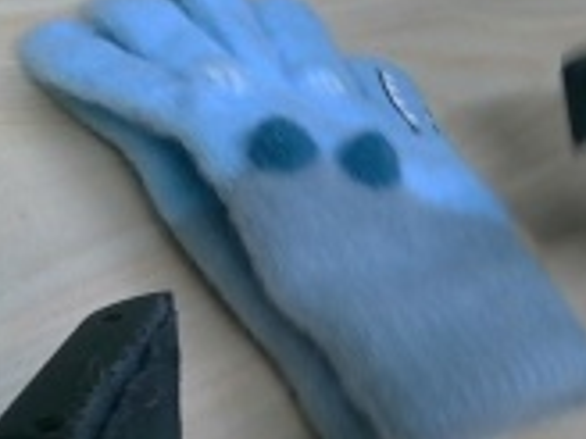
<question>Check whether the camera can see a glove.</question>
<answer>yes</answer>
